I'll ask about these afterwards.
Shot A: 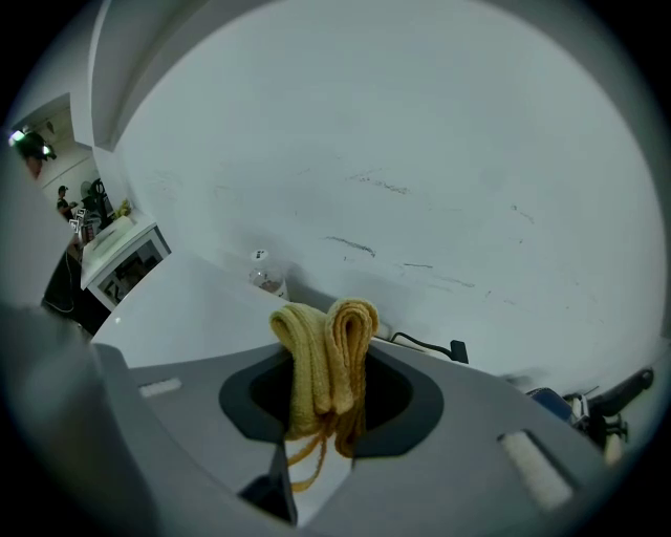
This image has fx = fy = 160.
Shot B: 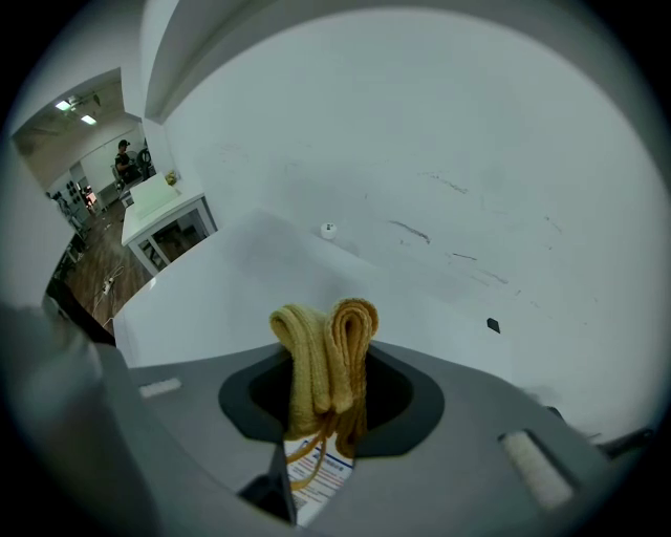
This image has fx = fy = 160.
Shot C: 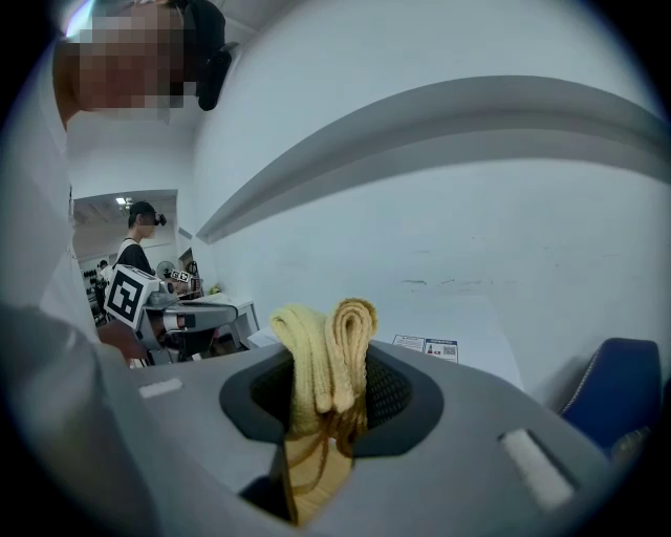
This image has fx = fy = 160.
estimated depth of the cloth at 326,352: 7.9 cm
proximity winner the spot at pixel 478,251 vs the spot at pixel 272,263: the spot at pixel 478,251
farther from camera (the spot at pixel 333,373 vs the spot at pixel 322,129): the spot at pixel 322,129
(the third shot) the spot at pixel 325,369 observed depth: 7.7 cm
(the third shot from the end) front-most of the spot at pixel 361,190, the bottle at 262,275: the spot at pixel 361,190
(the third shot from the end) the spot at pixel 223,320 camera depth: 12.9 cm
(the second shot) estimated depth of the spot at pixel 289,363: 7.6 cm
